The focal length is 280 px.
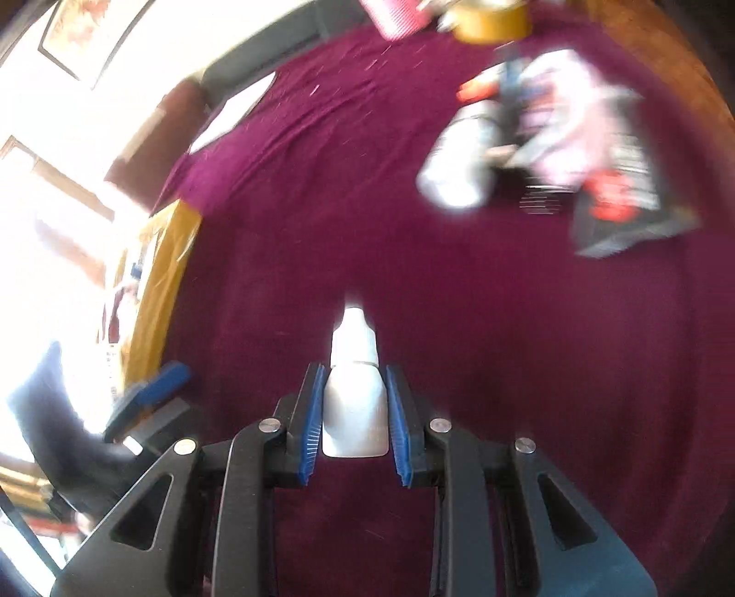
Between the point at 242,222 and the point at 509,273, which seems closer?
the point at 509,273

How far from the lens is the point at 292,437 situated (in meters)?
0.076

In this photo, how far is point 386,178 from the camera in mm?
199

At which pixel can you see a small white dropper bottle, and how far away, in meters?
(354, 391), 0.102 meters

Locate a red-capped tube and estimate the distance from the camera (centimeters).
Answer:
[478, 90], 15.9 centimeters

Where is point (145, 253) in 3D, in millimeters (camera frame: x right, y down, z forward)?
(-326, -76, 350)

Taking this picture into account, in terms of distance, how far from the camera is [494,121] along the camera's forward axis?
0.451ft

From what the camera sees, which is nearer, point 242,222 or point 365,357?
point 365,357

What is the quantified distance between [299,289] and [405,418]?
138 mm

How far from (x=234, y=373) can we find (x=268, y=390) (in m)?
0.041

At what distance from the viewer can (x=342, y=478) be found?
138 mm

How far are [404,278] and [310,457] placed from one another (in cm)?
11.6

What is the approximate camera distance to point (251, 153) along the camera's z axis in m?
0.334

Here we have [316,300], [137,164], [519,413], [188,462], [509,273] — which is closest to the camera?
[188,462]

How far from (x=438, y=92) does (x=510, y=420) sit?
0.281 metres

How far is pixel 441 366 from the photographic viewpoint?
0.137m

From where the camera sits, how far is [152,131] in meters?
1.016

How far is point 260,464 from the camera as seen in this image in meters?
0.062

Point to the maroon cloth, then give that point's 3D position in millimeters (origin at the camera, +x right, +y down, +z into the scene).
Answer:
(460, 322), at (55, 10, 140)

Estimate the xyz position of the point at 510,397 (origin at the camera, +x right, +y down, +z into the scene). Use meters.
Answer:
(0.075, 0.046, 0.115)
